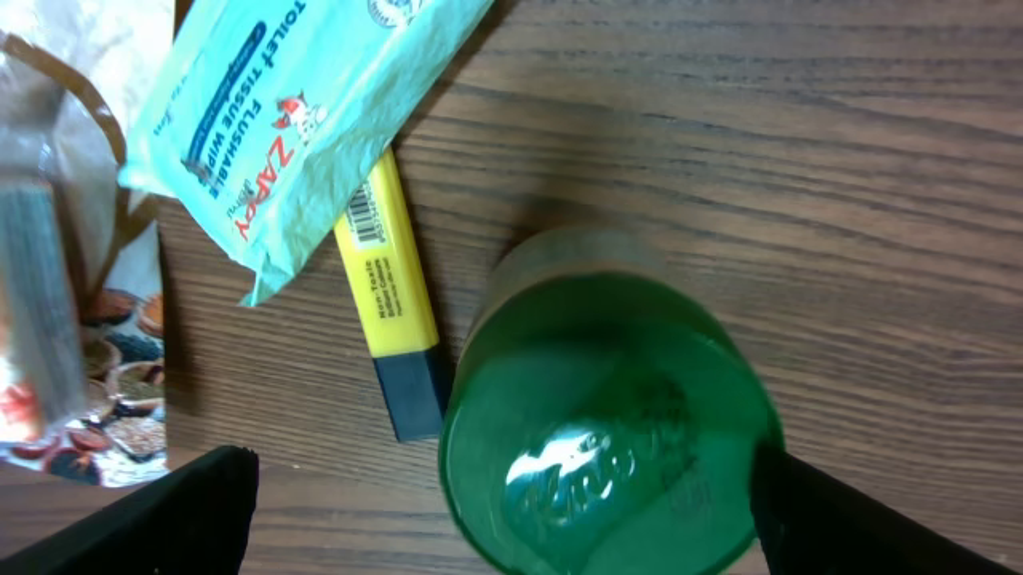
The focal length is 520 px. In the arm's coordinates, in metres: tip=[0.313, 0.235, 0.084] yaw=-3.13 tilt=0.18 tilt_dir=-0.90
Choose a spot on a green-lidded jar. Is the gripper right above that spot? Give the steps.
Green-lidded jar: pixel (613, 416)
Going straight down, the gripper lands at: (505, 475)
Offset right in the picture ≈ 0.018 m
Offset up in the picture ≈ 0.017 m
Picture right, in the arm's axes = (cos(yaw), sin(yaw)) = (cos(-3.13), sin(-3.13)) = (-1.000, -0.012)
Picture up, in the arm's axes = (-sin(yaw), cos(yaw)) = (0.012, -1.000)
Move = offset right * picture right + offset up * picture up = 0.018 * (-1.000, -0.012) + 0.017 * (0.012, -1.000) = (-0.018, -0.017) m
New position = tip + move = (0.313, 0.235) + (-0.018, -0.017) = (0.295, 0.218) m
Length of the move = sqrt((-0.018)^2 + (-0.017)^2) = 0.025 m
Lined up (within 0.02 m)? 0.025 >= 0.02, so no
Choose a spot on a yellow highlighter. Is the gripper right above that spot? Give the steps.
Yellow highlighter: pixel (374, 226)
Going straight down, the gripper lands at: (505, 475)
Offset right in the picture ≈ -0.051 m
Offset up in the picture ≈ 0.032 m
Picture right, in the arm's axes = (cos(yaw), sin(yaw)) = (cos(-3.13), sin(-3.13)) = (-1.000, -0.012)
Picture up, in the arm's axes = (-sin(yaw), cos(yaw)) = (0.012, -1.000)
Move = offset right * picture right + offset up * picture up = -0.051 * (-1.000, -0.012) + 0.032 * (0.012, -1.000) = (0.051, -0.031) m
New position = tip + move = (0.313, 0.235) + (0.051, -0.031) = (0.364, 0.204) m
Length of the move = sqrt(0.051^2 + (-0.031)^2) = 0.060 m
Lined up (within 0.02 m)? 0.060 >= 0.02, so no
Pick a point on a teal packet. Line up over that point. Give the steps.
Teal packet: pixel (296, 79)
Going straight down, the gripper lands at: (505, 475)
Offset right in the picture ≈ -0.063 m
Offset up in the picture ≈ 0.074 m
Picture right, in the arm's axes = (cos(yaw), sin(yaw)) = (cos(-3.13), sin(-3.13)) = (-1.000, -0.012)
Picture up, in the arm's axes = (-sin(yaw), cos(yaw)) = (0.012, -1.000)
Move = offset right * picture right + offset up * picture up = -0.063 * (-1.000, -0.012) + 0.074 * (0.012, -1.000) = (0.064, -0.073) m
New position = tip + move = (0.313, 0.235) + (0.064, -0.073) = (0.377, 0.162) m
Length of the move = sqrt(0.064^2 + (-0.073)^2) = 0.097 m
Already lined up (within 0.02 m)? 0.097 >= 0.02, so no
